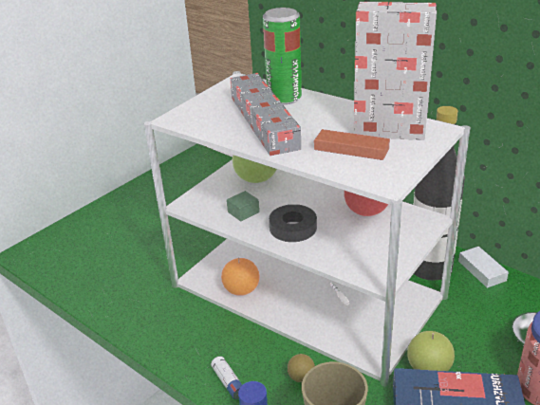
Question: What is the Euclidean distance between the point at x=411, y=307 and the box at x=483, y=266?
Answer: roughly 16 cm

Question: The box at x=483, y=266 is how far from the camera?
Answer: roughly 112 cm

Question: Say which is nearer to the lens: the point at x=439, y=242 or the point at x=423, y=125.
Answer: the point at x=423, y=125

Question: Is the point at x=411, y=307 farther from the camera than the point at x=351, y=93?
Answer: no

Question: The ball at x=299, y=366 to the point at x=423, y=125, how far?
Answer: roughly 38 cm

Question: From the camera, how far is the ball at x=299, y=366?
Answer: roughly 93 cm

